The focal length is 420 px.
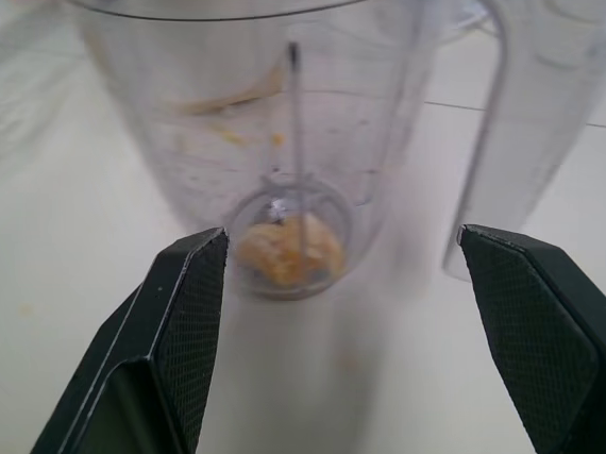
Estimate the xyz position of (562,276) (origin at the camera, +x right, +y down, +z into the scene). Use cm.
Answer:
(4.3, 0.8, 7.0)

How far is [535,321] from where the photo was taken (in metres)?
0.072

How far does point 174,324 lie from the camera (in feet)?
0.212

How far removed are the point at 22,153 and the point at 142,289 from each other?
329mm

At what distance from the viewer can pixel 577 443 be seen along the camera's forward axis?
6.4 centimetres

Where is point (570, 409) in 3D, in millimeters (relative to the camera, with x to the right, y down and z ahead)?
(40, 27, 64)

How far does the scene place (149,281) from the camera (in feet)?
0.228

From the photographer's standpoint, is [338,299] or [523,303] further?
[338,299]

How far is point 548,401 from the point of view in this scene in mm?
69

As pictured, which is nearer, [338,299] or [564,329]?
[564,329]

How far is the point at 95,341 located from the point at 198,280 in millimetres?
21

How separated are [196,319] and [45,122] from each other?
0.360 meters

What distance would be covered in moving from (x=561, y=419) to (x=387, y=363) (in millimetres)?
138

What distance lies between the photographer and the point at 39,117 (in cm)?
35.4

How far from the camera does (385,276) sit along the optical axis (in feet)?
0.745

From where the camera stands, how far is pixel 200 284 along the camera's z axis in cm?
7.8

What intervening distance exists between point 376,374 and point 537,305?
0.449ft

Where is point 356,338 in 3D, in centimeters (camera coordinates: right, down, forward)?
(2.7, 5.5, 20.8)

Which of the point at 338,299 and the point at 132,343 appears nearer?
the point at 132,343

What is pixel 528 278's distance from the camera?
0.242 ft
